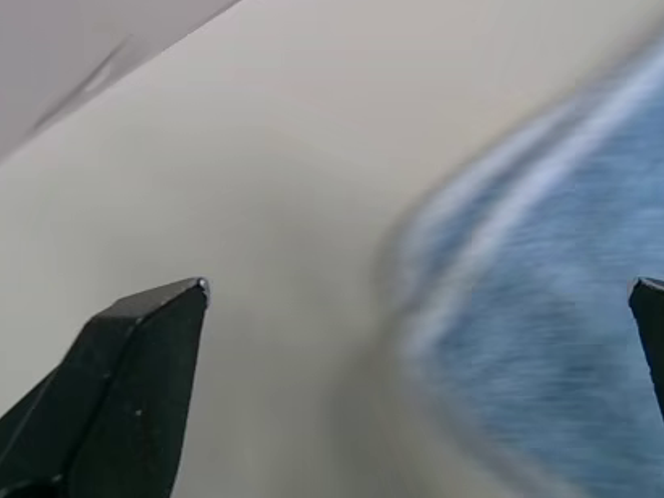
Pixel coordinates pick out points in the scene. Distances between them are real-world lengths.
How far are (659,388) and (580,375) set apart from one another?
0.135 feet

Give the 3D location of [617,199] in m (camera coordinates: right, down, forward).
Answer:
(0.070, -0.012, 0.152)

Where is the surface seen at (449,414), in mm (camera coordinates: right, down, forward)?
(25, 35, 134)

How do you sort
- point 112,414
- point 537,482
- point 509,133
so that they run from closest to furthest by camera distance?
point 112,414 → point 537,482 → point 509,133

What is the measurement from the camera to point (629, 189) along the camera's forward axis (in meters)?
0.153

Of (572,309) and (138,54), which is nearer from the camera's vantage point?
(572,309)

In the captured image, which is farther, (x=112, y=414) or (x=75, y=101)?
(x=75, y=101)

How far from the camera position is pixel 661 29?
6.92 inches

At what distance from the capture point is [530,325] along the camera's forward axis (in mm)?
140

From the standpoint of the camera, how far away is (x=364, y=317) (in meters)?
0.147

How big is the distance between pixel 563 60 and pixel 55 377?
0.155m

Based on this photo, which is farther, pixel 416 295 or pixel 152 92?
pixel 152 92

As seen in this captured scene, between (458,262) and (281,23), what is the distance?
97 millimetres

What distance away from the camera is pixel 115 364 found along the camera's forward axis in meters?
0.070

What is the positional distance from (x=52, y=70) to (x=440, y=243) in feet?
0.443

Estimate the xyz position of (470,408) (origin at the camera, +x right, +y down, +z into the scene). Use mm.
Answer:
(30, 34, 134)

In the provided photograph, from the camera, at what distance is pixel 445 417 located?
13.4 centimetres

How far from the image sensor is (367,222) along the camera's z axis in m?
0.159

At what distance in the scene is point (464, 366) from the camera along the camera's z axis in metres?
0.138

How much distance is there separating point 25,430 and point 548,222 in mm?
123

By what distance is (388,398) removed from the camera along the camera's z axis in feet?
0.453

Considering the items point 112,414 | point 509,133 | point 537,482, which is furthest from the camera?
point 509,133

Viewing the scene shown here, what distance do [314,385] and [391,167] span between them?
60 millimetres
